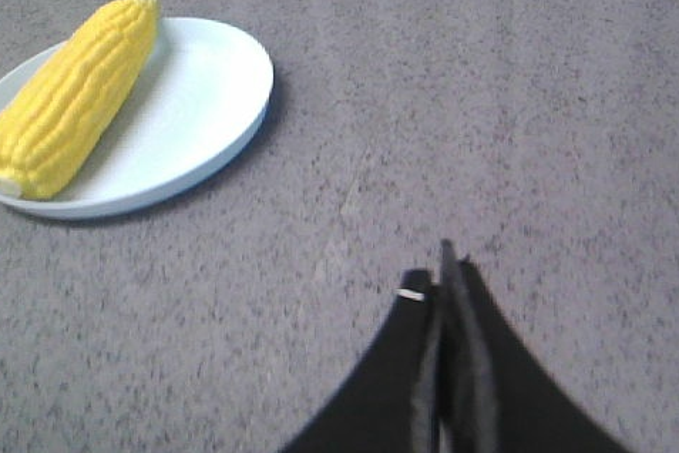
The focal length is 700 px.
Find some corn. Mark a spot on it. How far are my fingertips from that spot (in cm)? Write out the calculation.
Where the fingertips would meet: pixel (449, 321), depth ≈ 11.7 cm
Corn: pixel (70, 96), depth ≈ 40.0 cm
Ahead = object depth - fingertip depth = 40.0 - 11.7 = 28.3 cm
Right of the fingertips ≈ -20.7 cm
Down from the fingertips ≈ -5.0 cm
Total distance = sqrt(ahead^2 + right^2 + down^2) = sqrt(28.3^2 + (-20.7)^2 + (-5.0)^2) = 35.4 cm
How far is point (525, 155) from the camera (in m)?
0.40
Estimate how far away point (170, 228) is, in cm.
37.6
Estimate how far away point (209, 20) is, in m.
0.54
